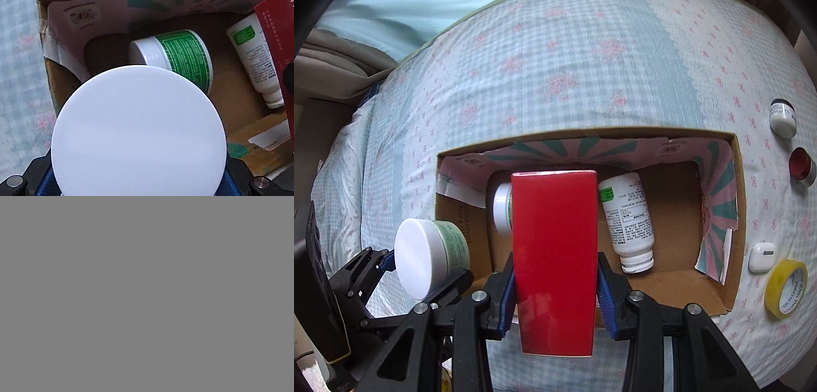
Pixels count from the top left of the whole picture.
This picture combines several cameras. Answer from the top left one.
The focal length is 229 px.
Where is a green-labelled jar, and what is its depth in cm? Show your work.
Location: (176, 54)
Opposite edges: (140, 39), (212, 67)
Size in the image = sqrt((212 - 140)^2 + (67 - 39)^2) = 77 px
Real size ≈ 6.5 cm
Distance = focal length * real size / size in the image = 229 * 6.5 / 77 = 19.3 cm
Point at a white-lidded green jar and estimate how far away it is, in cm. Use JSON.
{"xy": [138, 151], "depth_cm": 7.8}
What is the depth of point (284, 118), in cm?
21.5
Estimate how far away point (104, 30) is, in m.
0.222
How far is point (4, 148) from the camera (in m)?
0.221
